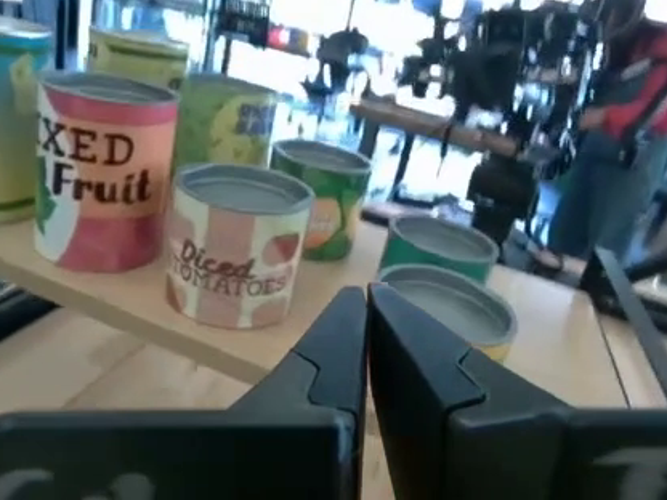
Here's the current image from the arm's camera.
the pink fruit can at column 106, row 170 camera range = 23.4 centimeters
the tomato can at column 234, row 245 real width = 6.0 centimeters
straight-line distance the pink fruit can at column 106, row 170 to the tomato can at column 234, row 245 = 7.1 centimeters
